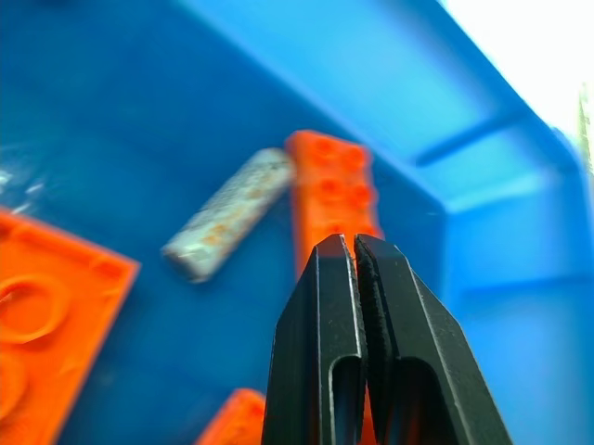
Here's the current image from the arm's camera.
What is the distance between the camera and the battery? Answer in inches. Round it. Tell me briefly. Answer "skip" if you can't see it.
Approximately 5 in.
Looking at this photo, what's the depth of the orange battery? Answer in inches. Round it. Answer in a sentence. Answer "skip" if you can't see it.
skip
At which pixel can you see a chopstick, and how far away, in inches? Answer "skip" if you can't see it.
skip
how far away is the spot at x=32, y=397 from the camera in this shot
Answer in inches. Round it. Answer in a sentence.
The spot at x=32, y=397 sits about 3 in away.
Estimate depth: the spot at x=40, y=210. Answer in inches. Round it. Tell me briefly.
Looks like 4 in.
